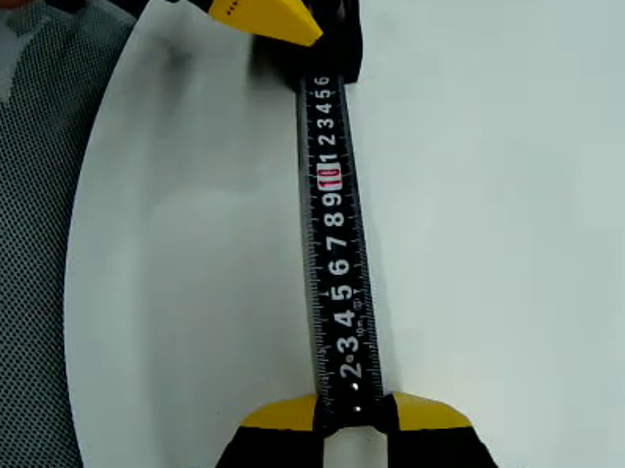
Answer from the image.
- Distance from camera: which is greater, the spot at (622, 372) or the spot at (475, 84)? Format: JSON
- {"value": "spot at (475, 84)"}
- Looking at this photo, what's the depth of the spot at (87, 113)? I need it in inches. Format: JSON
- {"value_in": 8.9}
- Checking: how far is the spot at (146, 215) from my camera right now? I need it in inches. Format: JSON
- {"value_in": 6.6}
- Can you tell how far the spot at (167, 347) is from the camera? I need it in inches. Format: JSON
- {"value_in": 5.7}
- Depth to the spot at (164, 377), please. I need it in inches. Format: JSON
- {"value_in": 5.5}
